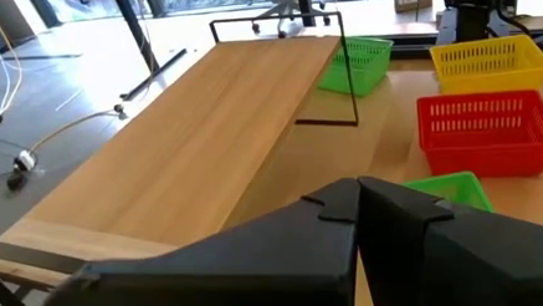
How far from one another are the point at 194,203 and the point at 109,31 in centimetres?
429.3

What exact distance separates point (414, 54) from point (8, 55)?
4471 millimetres

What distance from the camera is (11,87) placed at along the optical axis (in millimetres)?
3485

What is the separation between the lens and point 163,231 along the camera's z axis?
0.331 m

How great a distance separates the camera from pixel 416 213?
68mm

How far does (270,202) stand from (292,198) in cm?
3.1

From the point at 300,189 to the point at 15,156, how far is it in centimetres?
239.1

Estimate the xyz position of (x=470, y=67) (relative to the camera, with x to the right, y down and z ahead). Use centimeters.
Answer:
(34.6, -14.8, 65.9)

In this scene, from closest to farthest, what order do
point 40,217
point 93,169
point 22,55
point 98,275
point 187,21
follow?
1. point 98,275
2. point 40,217
3. point 93,169
4. point 187,21
5. point 22,55

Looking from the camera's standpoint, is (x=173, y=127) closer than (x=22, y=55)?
Yes

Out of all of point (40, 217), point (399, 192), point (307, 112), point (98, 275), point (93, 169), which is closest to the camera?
point (98, 275)

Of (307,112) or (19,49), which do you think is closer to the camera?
(307,112)

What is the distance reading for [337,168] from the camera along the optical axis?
1.879 ft

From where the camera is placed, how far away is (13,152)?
8.122 feet

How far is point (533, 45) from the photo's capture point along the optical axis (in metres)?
0.585

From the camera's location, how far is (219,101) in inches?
19.61

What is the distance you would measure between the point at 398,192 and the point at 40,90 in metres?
3.678

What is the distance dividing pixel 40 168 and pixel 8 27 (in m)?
2.521

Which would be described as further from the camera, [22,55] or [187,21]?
[22,55]

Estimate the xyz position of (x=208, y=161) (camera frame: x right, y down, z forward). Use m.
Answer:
(-0.059, 0.007, 0.396)

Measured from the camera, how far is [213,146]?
41.7 cm

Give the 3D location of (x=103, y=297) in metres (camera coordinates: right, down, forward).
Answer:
(-0.015, 0.013, 0.038)

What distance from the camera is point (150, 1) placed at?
3660 mm
